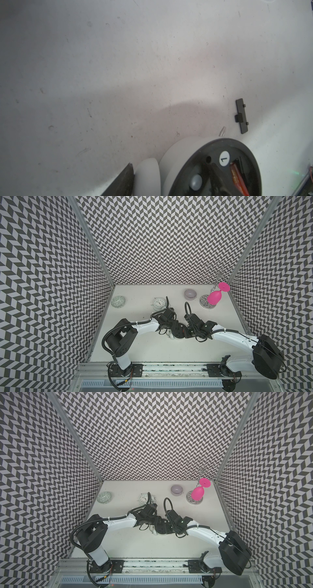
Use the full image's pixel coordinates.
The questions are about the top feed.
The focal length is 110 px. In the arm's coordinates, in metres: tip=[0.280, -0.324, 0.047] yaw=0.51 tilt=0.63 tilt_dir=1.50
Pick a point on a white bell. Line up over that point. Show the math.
White bell: at (149, 176)
Spot straight below the gripper: (161, 163)
Gap right in the picture ≈ -0.014 m
Gap up in the picture ≈ -0.002 m
Picture right, in the arm's axes = (cos(yaw), sin(yaw)) = (cos(0.51), sin(0.51)) = (0.873, 0.488)
Picture up, in the arm's axes = (-sin(yaw), cos(yaw)) = (-0.488, 0.873)
Move = gap right × picture right + gap up × picture up = -0.014 × (0.873, 0.488) + (-0.002) × (-0.488, 0.873) = (-0.011, -0.009) m
New position = tip + move = (0.280, -0.324) + (-0.011, -0.009) = (0.269, -0.333) m
Distance to move = √((-0.011)² + (-0.009)²) = 0.014 m
Already lined up (within 0.02 m)? 0.014 < 0.02, so yes
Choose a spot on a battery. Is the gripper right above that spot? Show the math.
Battery: at (237, 176)
Spot straight below the gripper: (161, 163)
Gap right in the picture ≈ 0.071 m
Gap up in the picture ≈ -0.016 m
Picture right, in the arm's axes = (cos(yaw), sin(yaw)) = (cos(0.51), sin(0.51)) = (0.873, 0.488)
Picture up, in the arm's axes = (-sin(yaw), cos(yaw)) = (-0.488, 0.873)
Move = gap right × picture right + gap up × picture up = 0.071 × (0.873, 0.488) + (-0.016) × (-0.488, 0.873) = (0.070, 0.021) m
New position = tip + move = (0.280, -0.324) + (0.070, 0.021) = (0.350, -0.303) m
Distance to move = √(0.070² + 0.021²) = 0.073 m
Lined up (within 0.02 m)? 0.073 ≥ 0.02, so no
